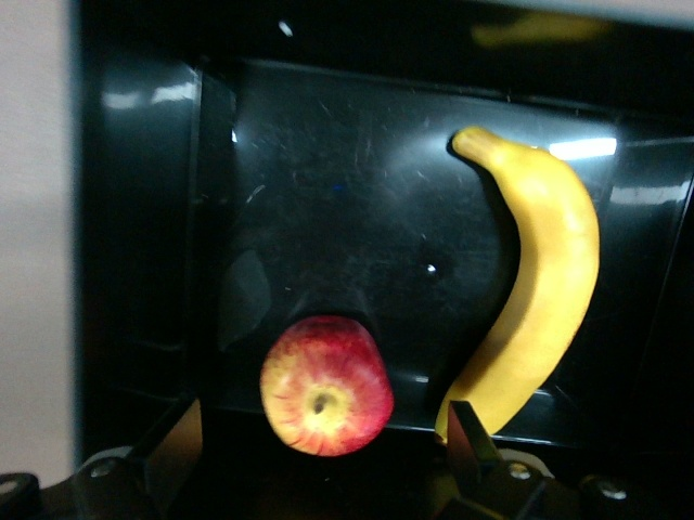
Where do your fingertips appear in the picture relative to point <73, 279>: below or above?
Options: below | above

below

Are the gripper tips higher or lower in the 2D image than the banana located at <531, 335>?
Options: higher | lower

lower

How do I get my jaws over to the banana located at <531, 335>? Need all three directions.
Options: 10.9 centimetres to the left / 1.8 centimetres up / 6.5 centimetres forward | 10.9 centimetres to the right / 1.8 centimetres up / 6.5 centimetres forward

10.9 centimetres to the right / 1.8 centimetres up / 6.5 centimetres forward

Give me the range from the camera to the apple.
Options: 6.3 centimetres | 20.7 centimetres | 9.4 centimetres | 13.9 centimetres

20.7 centimetres

